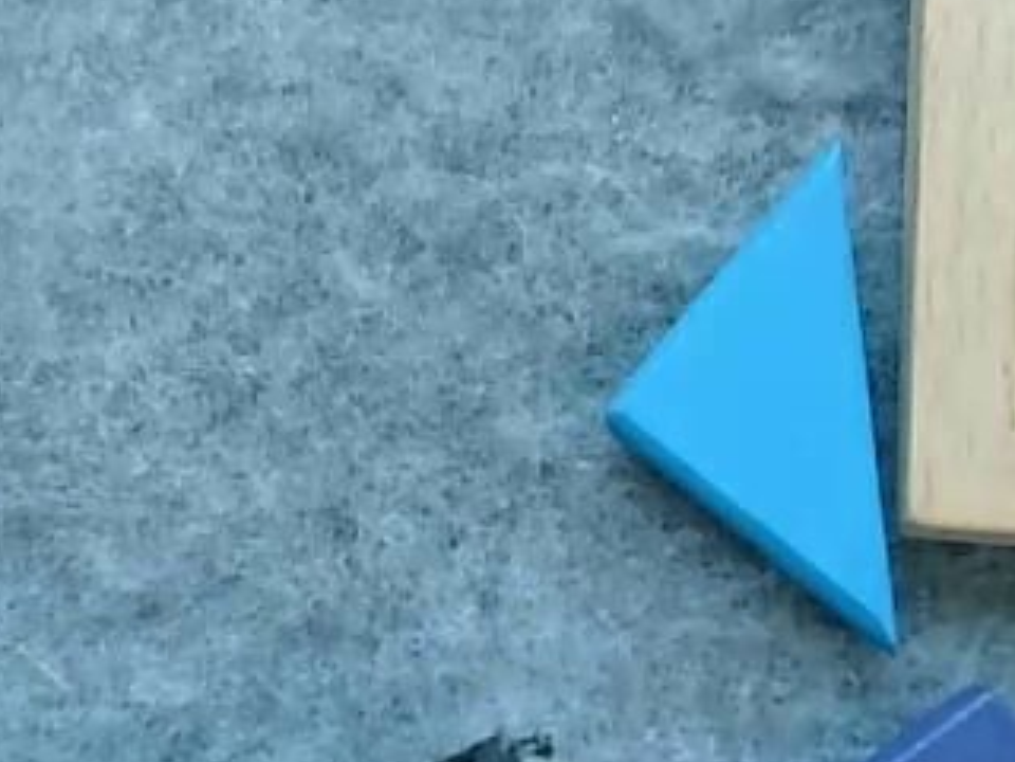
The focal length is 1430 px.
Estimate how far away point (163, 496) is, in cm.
14.0
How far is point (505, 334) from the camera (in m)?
0.139
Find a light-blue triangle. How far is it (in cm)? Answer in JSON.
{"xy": [746, 407], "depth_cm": 12.7}
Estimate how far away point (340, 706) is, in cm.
13.6
